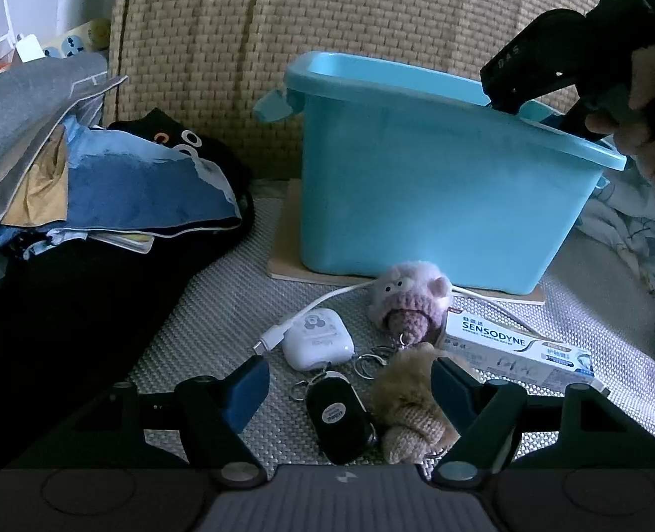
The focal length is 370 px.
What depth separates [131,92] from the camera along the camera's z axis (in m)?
0.398

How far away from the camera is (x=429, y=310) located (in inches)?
8.95

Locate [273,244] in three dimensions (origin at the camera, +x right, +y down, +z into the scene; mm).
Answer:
(-47, -19, 324)

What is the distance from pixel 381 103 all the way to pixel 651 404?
317mm

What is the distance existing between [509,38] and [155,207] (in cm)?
47.8

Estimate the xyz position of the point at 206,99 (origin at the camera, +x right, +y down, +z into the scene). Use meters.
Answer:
(-0.152, -0.207, 0.414)

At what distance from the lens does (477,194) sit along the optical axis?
242 millimetres

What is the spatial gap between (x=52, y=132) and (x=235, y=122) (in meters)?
0.241

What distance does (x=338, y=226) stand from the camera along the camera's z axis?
0.267m

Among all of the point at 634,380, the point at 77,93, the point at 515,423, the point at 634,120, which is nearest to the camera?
the point at 515,423

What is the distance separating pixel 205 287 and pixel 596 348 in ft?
1.091

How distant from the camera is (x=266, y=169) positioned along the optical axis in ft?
1.519

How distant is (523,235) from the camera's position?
263 millimetres

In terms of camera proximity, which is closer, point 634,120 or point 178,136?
point 634,120

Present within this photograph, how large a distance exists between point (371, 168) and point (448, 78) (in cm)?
18.7

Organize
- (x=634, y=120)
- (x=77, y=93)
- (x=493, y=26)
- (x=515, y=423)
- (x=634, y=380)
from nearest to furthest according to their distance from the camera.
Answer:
(x=515, y=423) → (x=634, y=120) → (x=634, y=380) → (x=77, y=93) → (x=493, y=26)

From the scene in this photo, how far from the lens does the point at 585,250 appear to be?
373 mm

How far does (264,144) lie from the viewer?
1.472 ft

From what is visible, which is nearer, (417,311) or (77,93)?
(417,311)

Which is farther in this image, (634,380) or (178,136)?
(178,136)

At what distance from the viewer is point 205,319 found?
0.804 feet

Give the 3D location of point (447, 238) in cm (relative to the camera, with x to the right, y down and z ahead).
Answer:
(9.0, -2.1, 26.9)

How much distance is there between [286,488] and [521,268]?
29.2cm
